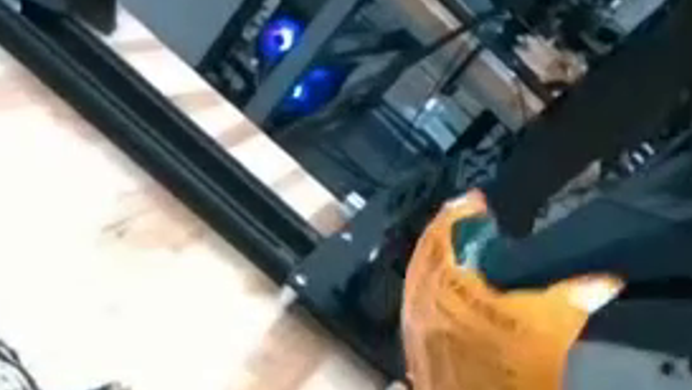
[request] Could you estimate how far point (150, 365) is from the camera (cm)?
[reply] Point (150, 365) lies at roughly 48.7 cm from the camera.
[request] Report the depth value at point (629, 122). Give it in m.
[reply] In this image, the depth of point (629, 122) is roughly 0.201 m.
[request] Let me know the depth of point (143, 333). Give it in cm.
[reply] Measured from the camera, point (143, 333) is 50.3 cm away.
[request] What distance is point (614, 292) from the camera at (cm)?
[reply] From where the picture was taken, point (614, 292) is about 14.4 cm away.
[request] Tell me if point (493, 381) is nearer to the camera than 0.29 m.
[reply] Yes
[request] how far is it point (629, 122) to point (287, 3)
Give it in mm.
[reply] Point (287, 3) lies at a distance from point (629, 122) of about 2297 mm.
